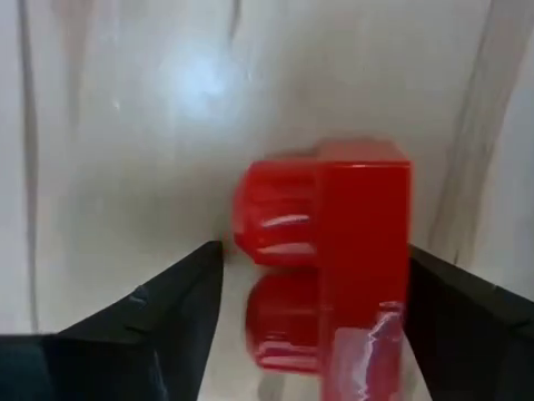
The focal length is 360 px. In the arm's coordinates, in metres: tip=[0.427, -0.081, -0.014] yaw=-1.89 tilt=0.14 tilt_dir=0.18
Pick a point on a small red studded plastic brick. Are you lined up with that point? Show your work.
Small red studded plastic brick: pixel (332, 251)
Spot straight below the gripper: (315, 259)
Gap right in the picture ≈ 0.003 m
Gap up in the picture ≈ 0.015 m
Picture right, in the arm's axes = (cos(yaw), sin(yaw)) = (cos(-1.89), sin(-1.89)) = (-0.314, -0.949)
Picture up, in the arm's axes = (-sin(yaw), cos(yaw)) = (0.949, -0.314)
Move = gap right × picture right + gap up × picture up = 0.003 × (-0.314, -0.949) + 0.015 × (0.949, -0.314) = (0.013, -0.008) m
Target = tip + move = (0.427, -0.081) + (0.013, -0.008) = (0.440, -0.089) m
Distance to move = √(0.013² + (-0.008)²) = 0.015 m
Lined up (within 0.02 m)? 0.015 < 0.02, so yes
